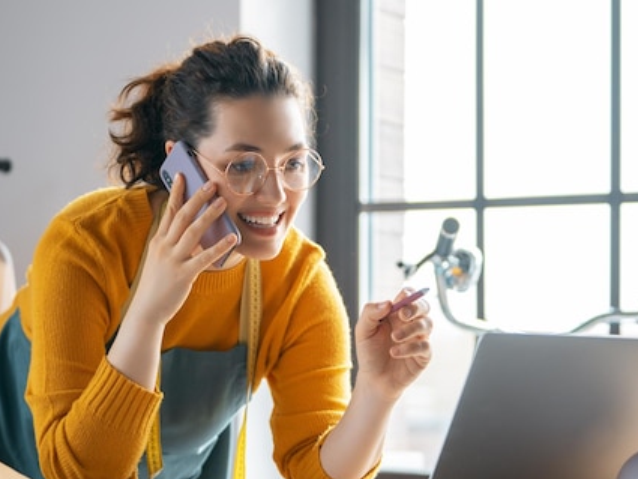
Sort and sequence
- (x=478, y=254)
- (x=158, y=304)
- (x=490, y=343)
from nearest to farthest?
(x=490, y=343) < (x=158, y=304) < (x=478, y=254)

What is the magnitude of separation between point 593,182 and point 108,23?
47.2 inches

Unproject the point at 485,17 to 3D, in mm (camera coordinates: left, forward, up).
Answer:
(-390, 2957, 520)

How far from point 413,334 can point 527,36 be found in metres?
1.49

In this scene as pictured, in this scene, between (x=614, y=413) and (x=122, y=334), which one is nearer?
(x=614, y=413)

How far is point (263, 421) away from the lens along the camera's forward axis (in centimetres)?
289

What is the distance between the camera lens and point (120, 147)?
2.03 metres

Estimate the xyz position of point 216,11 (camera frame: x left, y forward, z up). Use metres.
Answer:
(0.23, 2.86, 0.52)

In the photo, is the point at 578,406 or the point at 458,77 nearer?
the point at 578,406

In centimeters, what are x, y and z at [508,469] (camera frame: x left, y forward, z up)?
(-18, 120, -22)

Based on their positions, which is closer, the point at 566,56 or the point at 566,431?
the point at 566,431

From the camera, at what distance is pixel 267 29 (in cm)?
290

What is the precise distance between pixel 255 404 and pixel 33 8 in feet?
3.72

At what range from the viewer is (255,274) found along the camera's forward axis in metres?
1.96

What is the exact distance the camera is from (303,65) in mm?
3045

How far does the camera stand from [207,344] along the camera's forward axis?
77.2 inches

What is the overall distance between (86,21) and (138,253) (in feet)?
4.36

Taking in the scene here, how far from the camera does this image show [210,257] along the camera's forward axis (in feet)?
5.26

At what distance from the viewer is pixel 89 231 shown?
1.80m

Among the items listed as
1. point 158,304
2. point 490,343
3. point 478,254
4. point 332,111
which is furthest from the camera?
point 332,111

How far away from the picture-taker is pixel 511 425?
117 cm

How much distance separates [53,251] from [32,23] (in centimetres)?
151

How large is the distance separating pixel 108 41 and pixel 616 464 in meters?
2.03
